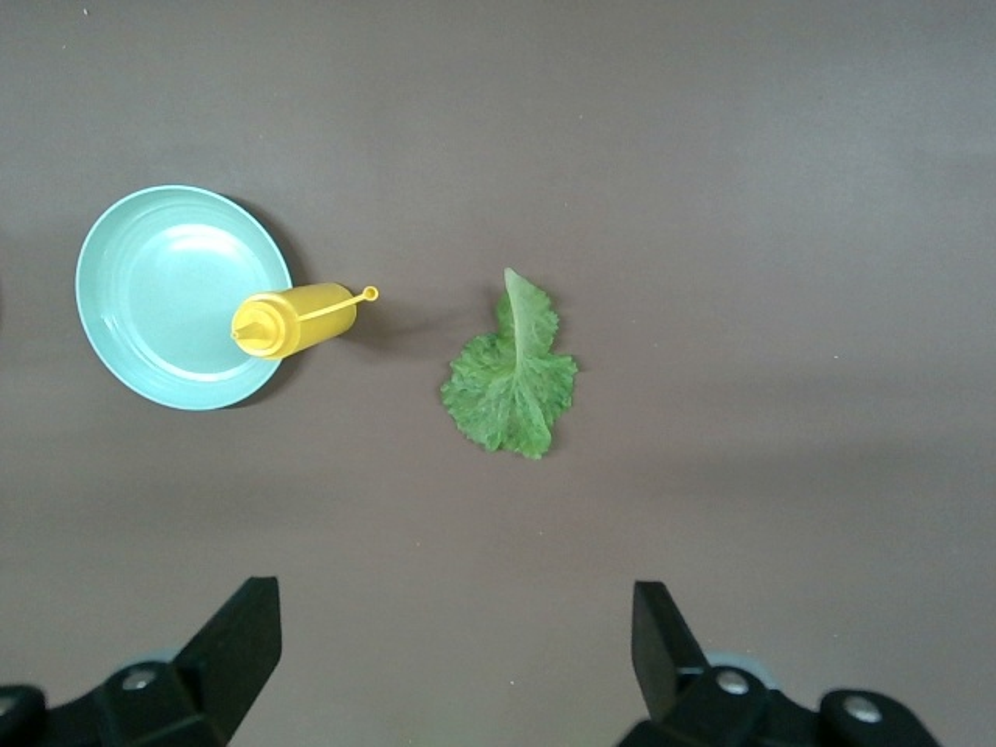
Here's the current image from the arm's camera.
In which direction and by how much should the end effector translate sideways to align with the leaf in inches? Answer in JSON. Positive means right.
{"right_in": 0.7}
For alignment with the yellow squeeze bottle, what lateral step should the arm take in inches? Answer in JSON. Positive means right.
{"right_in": -5.3}
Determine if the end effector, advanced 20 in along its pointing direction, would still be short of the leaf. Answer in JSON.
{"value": false}
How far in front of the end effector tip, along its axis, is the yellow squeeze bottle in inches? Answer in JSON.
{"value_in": 9.9}
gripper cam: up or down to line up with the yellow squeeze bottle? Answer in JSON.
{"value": "up"}
